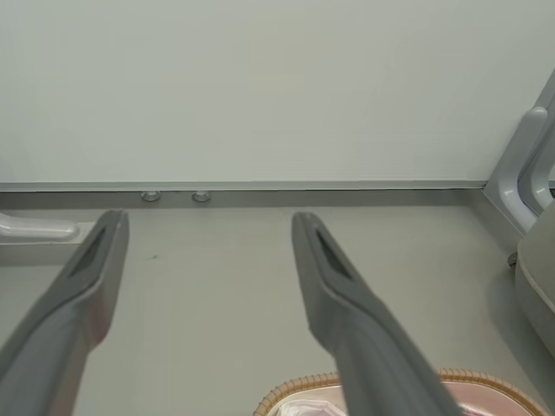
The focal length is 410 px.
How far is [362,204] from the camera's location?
0.880 m

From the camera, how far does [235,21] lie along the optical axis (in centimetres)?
56.2

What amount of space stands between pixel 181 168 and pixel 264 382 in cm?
36.6

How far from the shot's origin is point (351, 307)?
0.260 feet

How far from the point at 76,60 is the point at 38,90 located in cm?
7.7

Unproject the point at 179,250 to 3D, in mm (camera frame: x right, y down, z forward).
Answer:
(-168, 72, 704)

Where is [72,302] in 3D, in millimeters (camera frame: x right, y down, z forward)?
(-38, 18, 71)

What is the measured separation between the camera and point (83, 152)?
25.06 inches

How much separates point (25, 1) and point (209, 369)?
54.7 cm

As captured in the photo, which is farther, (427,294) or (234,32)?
(427,294)

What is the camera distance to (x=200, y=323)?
604mm

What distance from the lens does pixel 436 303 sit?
27.98 inches

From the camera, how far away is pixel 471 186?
2.864ft

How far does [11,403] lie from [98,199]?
30.37 inches

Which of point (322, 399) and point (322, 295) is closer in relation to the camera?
point (322, 295)

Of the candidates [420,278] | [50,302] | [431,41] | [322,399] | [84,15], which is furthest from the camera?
[420,278]

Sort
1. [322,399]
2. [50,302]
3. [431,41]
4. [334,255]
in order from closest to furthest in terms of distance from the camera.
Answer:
[50,302]
[334,255]
[322,399]
[431,41]

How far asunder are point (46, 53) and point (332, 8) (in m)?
0.403

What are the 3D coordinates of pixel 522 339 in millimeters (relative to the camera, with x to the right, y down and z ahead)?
(363, 196, 685)

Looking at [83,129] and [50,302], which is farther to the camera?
[83,129]

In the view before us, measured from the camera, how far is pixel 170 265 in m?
0.674

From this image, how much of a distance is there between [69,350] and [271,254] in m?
0.667

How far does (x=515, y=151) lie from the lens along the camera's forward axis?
0.817m
